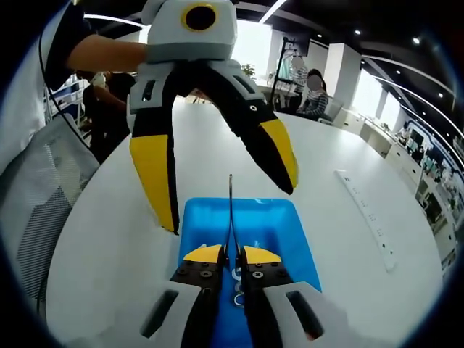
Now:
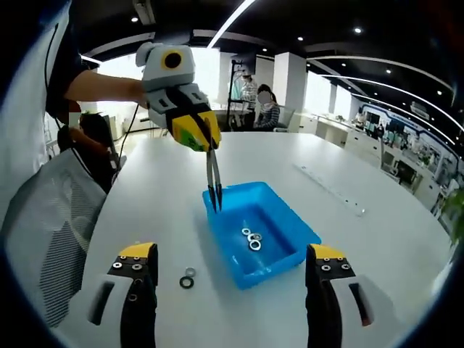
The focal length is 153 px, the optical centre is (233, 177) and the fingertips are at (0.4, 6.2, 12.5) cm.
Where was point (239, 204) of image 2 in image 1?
[254, 225]
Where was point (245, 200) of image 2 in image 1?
[262, 221]
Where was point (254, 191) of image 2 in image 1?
[276, 212]
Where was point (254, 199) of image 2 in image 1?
[273, 222]
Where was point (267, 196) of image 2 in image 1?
[287, 223]
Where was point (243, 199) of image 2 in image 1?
[260, 219]
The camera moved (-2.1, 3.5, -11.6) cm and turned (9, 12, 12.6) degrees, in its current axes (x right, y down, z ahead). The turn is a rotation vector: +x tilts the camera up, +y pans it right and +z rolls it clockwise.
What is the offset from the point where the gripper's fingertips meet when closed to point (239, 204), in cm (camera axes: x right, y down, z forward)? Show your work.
Same point in image 1: (254, 225)
Lens distortion: small
Corrected for the turn = (254, 225) rotated by (-9, -12, -12.6) degrees = (235, 249)
Parallax in y = 249 − 204 = 45 px
Pixels from centre = 249 − 177 = 72 px
Depth = (focal length × move down − pixels from centre × move ahead) ÷ parallax = (153 × 3.5 − 72 × (-11.6)) ÷ 45 = (535.5 − (-835.2)) ÷ 45 = 1370.7 ÷ 45 = 30.5 cm
Right of the camera = (x − centre x) × depth ÷ focal length = (239 − 233) × 30.5 ÷ 153 = 1.2 cm
Down from the camera = (y − centre y) × depth ÷ focal length = (204 − 177) × 30.5 ÷ 153 = 5.4 cm
From the fingertips = (right, down, depth) − fingertips = (1.2, 5.4, 30.5) − (0.4, 6.2, 12.5) = (0.8, -0.8, 18.0) cm
Is that point where the fingertips would close? no
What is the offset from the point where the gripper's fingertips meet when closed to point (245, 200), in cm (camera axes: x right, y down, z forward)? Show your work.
Same point in image 1: (262, 221)
Lens distortion: small
Corrected for the turn = (262, 221) rotated by (-9, -12, -12.6) degrees = (242, 243)
Parallax in y = 243 − 200 = 43 px
Pixels from centre = 243 − 177 = 66 px
Depth = (focal length × move down − pixels from centre × move ahead) ÷ parallax = (153 × 3.5 − 66 × (-11.6)) ÷ 43 = (535.5 − (-765.6)) ÷ 43 = 1301.1 ÷ 43 = 30.3 cm
Right of the camera = (x − centre x) × depth ÷ focal length = (245 − 233) × 30.3 ÷ 153 = 2.4 cm
Down from the camera = (y − centre y) × depth ÷ focal length = (200 − 177) × 30.3 ÷ 153 = 4.6 cm
From the fingertips = (right, down, depth) − fingertips = (2.4, 4.6, 30.3) − (0.4, 6.2, 12.5) = (2.0, -1.6, 17.8) cm
Is that point where the fingertips would close? no
